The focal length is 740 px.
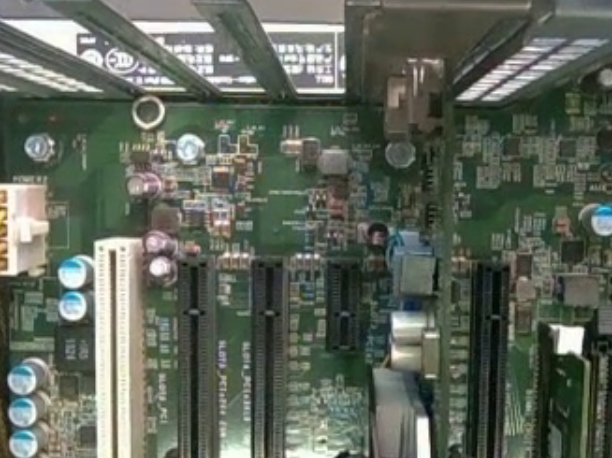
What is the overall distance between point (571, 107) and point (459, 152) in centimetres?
3.4

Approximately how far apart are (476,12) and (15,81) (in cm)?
11.9

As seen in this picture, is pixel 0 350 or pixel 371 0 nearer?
pixel 371 0

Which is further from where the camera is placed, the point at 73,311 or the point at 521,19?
the point at 73,311

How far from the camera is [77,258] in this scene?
0.669 ft

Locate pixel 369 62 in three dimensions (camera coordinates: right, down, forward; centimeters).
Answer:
(1.2, -3.2, 14.1)

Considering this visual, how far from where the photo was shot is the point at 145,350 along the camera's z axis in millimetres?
209

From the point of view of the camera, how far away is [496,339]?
201 mm

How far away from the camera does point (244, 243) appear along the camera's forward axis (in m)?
0.208

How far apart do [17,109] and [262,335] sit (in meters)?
0.092

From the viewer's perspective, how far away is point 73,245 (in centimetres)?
20.9

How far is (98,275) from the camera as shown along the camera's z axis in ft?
0.648

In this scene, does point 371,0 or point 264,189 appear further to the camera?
point 264,189

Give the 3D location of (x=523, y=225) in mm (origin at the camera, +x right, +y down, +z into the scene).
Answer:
(61, -1, 203)

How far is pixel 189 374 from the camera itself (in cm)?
20.9

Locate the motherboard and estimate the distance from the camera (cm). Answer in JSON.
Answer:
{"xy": [322, 202], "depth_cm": 20.6}

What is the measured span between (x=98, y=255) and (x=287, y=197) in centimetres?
5.3

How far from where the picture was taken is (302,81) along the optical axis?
0.610ft
